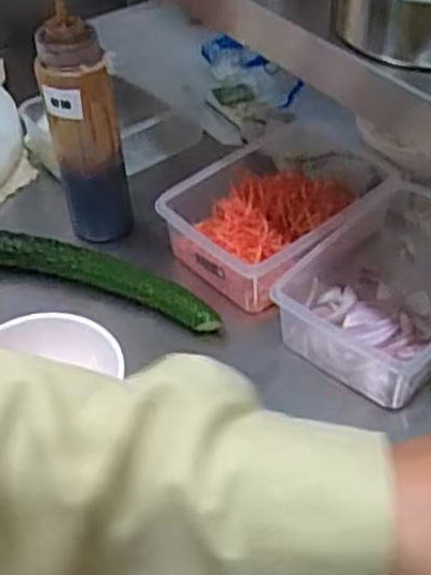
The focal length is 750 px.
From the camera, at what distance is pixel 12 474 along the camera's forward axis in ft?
1.010

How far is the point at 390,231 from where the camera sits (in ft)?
2.738

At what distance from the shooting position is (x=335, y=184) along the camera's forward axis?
81.8cm

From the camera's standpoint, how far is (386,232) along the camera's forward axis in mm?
825

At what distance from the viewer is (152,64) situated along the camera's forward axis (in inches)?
41.66

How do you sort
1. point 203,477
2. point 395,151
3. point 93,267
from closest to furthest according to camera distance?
point 203,477
point 93,267
point 395,151

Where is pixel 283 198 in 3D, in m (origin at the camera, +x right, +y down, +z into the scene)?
(0.073, -0.094, 0.793)

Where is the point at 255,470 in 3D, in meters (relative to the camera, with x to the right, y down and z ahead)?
(0.016, 0.076, 0.308)

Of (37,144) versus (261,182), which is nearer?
(261,182)

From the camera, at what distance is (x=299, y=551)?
301 millimetres

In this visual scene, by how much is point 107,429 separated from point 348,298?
0.444 metres

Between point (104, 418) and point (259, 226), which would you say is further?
point (259, 226)

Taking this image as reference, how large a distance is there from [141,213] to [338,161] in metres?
0.264

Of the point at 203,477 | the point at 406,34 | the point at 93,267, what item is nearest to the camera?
the point at 203,477

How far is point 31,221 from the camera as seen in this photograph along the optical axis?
892mm

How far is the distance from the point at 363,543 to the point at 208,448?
0.073 meters

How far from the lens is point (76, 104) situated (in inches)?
27.78

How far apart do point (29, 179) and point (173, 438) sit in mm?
683

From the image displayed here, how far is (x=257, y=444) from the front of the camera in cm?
31.5

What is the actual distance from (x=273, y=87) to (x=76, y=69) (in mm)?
394

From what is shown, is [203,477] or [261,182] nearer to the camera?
[203,477]

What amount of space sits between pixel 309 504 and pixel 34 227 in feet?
2.178

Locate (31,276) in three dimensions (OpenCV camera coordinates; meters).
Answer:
(-0.194, -0.011, 0.801)
